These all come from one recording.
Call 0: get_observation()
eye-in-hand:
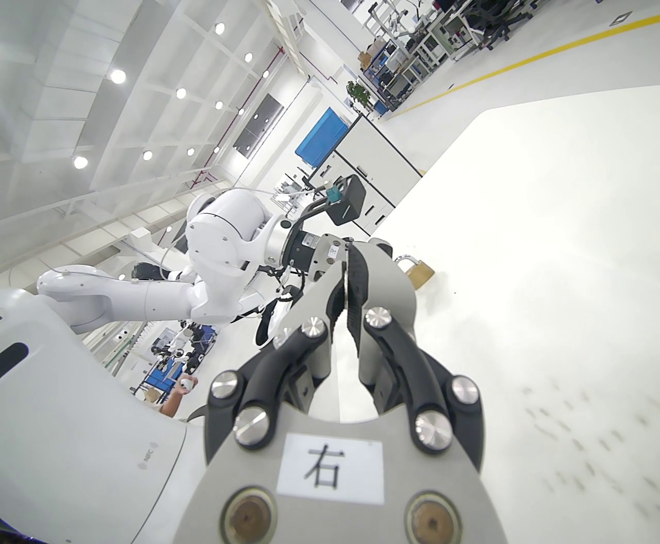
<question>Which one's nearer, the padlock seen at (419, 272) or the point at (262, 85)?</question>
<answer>The padlock seen at (419, 272).</answer>
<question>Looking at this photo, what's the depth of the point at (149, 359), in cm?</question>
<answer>625.7 cm.</answer>
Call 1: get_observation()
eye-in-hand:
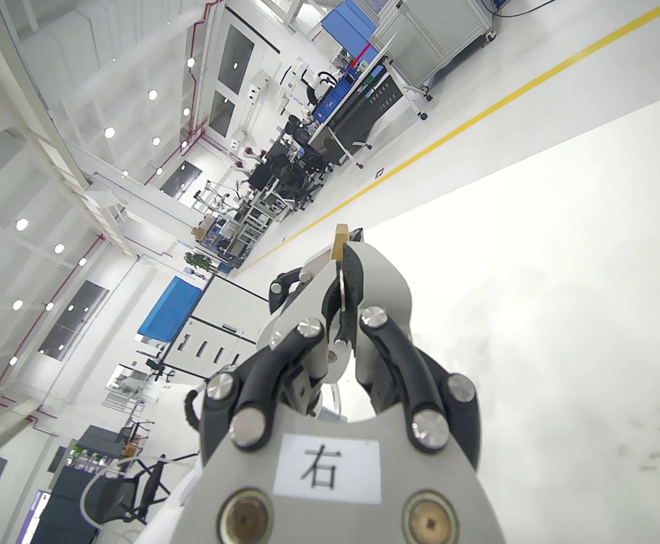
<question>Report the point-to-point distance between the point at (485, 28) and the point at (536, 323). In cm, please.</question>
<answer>281.6 cm.</answer>
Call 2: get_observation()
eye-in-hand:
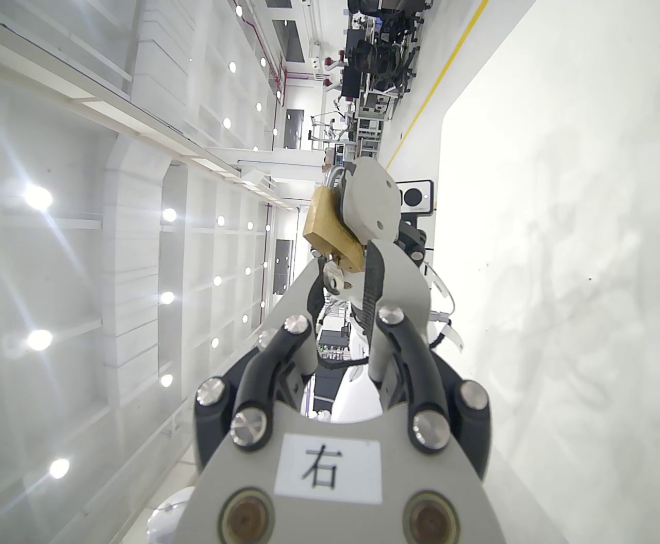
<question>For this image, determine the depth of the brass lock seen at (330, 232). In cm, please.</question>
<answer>15.5 cm.</answer>
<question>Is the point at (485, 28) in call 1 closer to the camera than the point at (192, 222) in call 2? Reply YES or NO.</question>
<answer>YES.</answer>
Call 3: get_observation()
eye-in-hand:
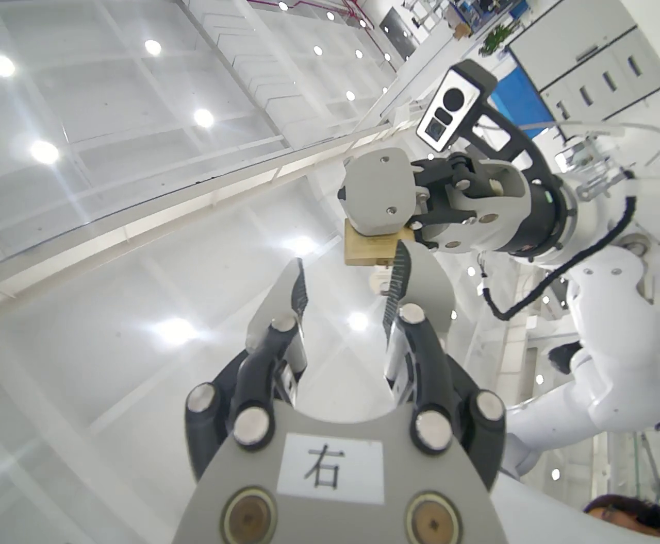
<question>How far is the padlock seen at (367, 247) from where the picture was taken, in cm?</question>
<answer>16.5 cm.</answer>
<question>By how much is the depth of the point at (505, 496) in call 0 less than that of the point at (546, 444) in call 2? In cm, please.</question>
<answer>8.3 cm.</answer>
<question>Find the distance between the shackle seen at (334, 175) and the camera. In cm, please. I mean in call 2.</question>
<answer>16.8 cm.</answer>
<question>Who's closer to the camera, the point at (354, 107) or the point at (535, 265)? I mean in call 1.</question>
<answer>The point at (535, 265).</answer>
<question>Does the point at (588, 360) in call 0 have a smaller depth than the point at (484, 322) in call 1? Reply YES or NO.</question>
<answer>YES.</answer>
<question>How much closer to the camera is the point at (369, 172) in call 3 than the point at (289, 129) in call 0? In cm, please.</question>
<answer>676.7 cm.</answer>
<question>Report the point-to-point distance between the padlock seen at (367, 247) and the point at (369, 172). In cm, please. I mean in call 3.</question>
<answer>5.0 cm.</answer>
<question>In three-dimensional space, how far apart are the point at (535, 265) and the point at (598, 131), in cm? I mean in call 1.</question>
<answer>18.3 cm.</answer>
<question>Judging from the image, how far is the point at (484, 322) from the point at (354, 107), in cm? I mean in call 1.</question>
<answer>280.6 cm.</answer>
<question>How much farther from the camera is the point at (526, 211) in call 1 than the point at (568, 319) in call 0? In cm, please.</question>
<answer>10.3 cm.</answer>
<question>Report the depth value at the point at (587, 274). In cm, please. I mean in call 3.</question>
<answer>26.1 cm.</answer>
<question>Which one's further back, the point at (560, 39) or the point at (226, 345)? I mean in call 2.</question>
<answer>The point at (226, 345).</answer>
